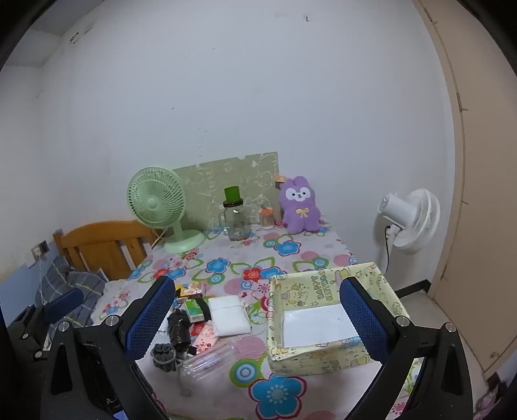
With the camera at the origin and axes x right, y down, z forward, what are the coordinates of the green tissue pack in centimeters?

-12.2, 17.8, 36.5

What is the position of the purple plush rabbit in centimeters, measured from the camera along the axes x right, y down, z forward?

14.9, -5.0, 68.8

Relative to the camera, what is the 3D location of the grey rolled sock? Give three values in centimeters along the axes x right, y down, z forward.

-15.0, 21.8, 24.3

